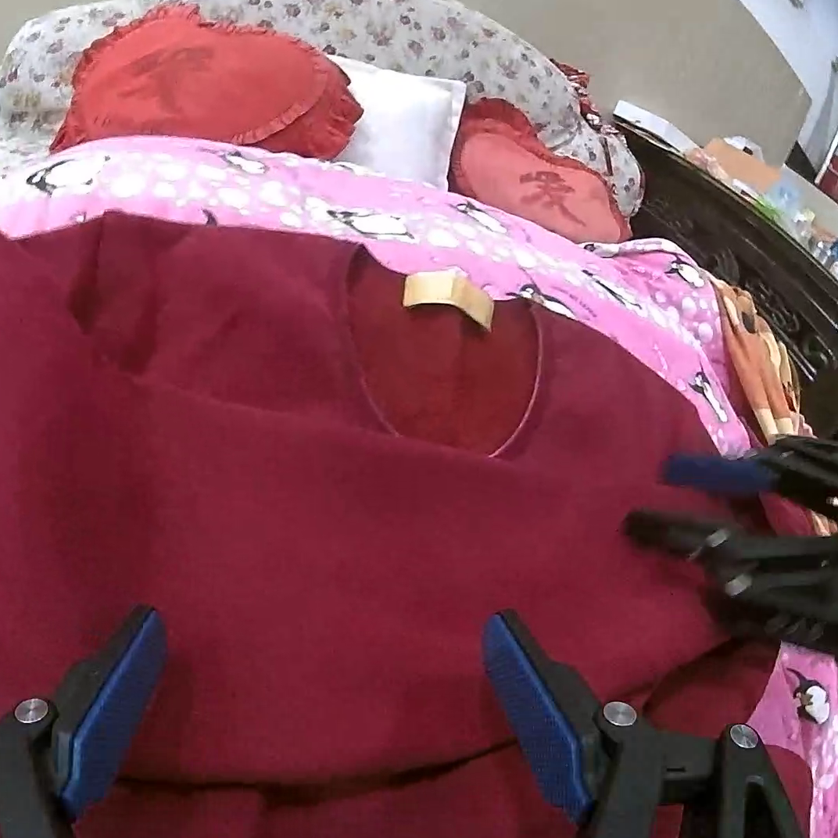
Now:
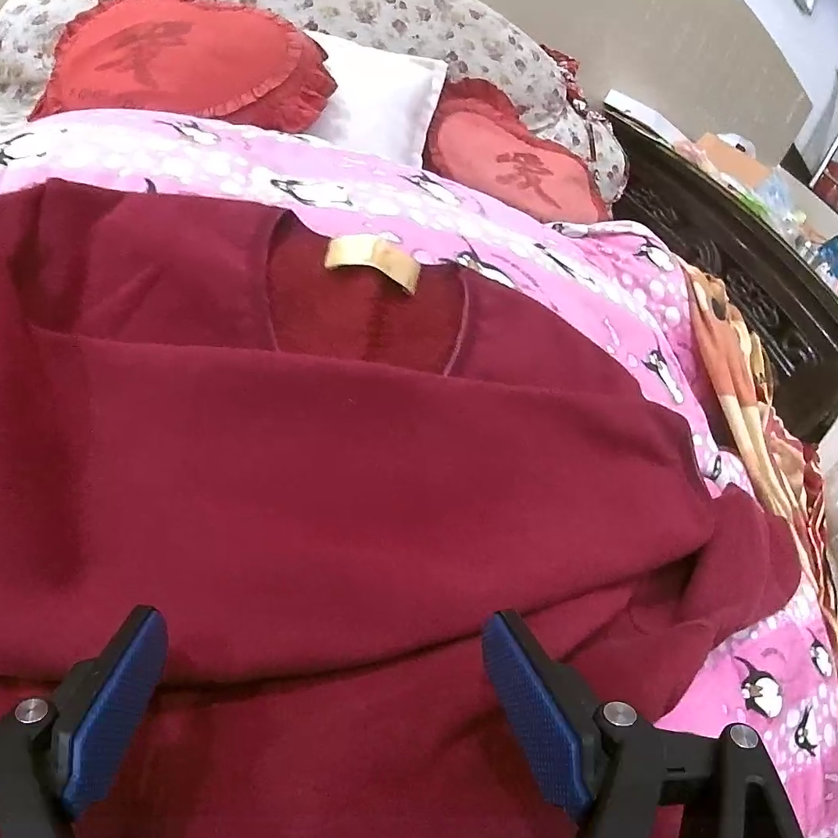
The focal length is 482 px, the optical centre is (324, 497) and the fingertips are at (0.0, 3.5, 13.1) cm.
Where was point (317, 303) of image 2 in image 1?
[400, 344]
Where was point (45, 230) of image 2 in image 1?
[106, 264]
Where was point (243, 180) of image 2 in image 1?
[300, 211]
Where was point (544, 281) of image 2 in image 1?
[599, 310]
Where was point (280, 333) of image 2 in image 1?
[366, 377]
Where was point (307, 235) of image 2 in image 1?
[382, 272]
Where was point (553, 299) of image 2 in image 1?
[610, 328]
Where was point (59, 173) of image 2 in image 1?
[113, 204]
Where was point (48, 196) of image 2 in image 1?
[107, 227]
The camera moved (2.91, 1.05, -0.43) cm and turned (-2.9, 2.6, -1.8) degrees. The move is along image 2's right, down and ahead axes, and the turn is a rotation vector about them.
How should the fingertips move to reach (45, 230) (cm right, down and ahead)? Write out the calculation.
Same point in image 1: (106, 264)
Lens distortion: too large to triangulate
Estimated depth ≈ 15.8 cm
Right of the camera ≈ -12.0 cm
Down from the camera ≈ -11.4 cm
From the fingertips = (right, down, depth) − fingertips = (-12.0, -11.4, 15.8) − (0.0, 3.5, 13.1) = (-12.0, -14.9, 2.7) cm
Would the fingertips close on that exact spot? no
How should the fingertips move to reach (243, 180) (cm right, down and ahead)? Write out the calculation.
Same point in image 1: (300, 211)
Lens distortion: too large to triangulate
Estimated depth ≈ 24.3 cm
Right of the camera ≈ -4.9 cm
Down from the camera ≈ -19.2 cm
From the fingertips = (right, down, depth) − fingertips = (-4.9, -19.2, 24.3) − (0.0, 3.5, 13.1) = (-4.9, -22.7, 11.2) cm
Would the fingertips close on that exact spot? no
